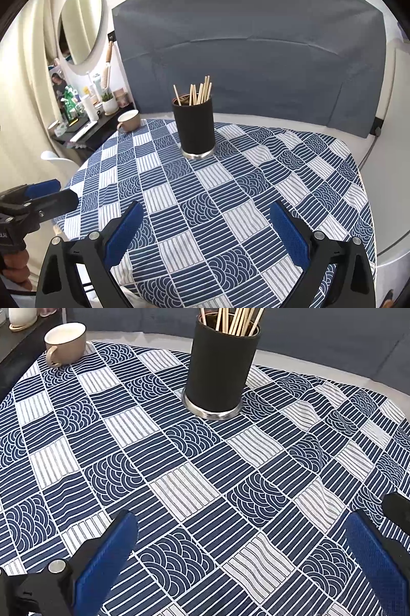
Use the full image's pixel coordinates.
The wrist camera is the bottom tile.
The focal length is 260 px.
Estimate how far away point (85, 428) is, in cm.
37.7
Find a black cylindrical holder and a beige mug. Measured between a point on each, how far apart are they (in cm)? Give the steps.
Black cylindrical holder: pixel (219, 366), depth ~ 39.0 cm
Beige mug: pixel (65, 343), depth ~ 41.6 cm
Difference in the image plane ~ 33.7 cm
Depth difference = 41.6 - 39.0 = 2.6 cm
Total distance = sqrt(difference in the image plane**2 + depth difference**2) = sqrt(33.7**2 + 2.6**2) = 33.8 cm
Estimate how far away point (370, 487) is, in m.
0.442
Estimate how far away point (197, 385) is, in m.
0.426
